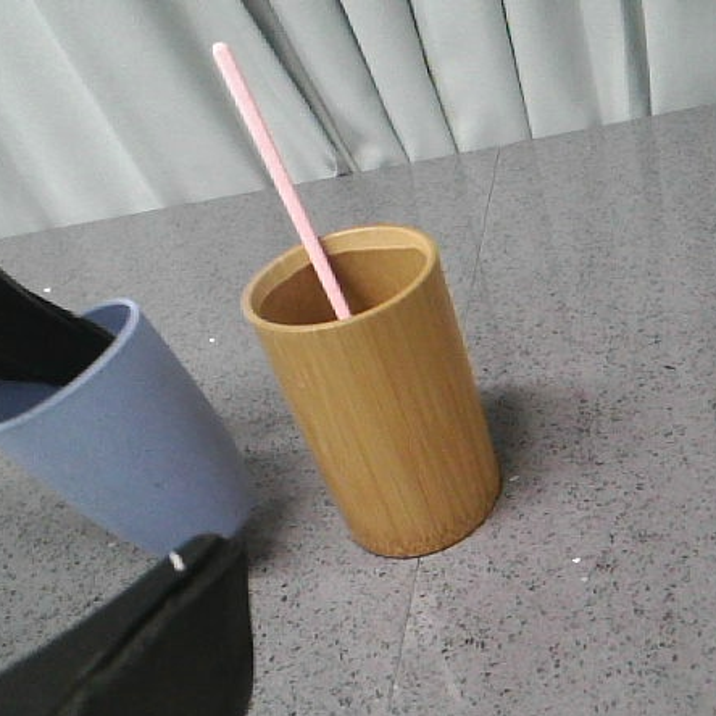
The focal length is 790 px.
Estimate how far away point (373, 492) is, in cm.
34.3
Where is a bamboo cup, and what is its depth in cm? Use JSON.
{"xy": [378, 387], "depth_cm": 30.9}
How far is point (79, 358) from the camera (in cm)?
34.0
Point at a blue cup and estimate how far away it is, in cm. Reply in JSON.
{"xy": [128, 442], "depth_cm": 32.6}
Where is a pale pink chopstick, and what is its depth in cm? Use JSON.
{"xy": [224, 57], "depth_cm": 31.3}
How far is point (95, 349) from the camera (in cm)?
34.4
